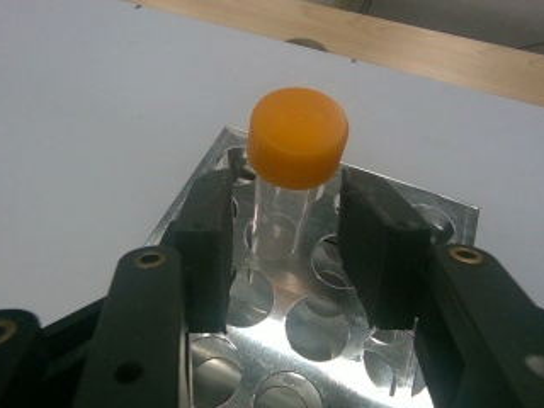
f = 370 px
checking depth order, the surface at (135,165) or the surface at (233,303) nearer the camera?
the surface at (233,303)
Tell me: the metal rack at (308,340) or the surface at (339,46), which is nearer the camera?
the metal rack at (308,340)
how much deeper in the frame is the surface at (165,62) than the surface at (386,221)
0.213 m
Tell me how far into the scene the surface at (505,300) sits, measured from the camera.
0.062 m
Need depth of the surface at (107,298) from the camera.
0.061 m
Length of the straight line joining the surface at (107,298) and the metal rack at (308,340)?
0.065 m
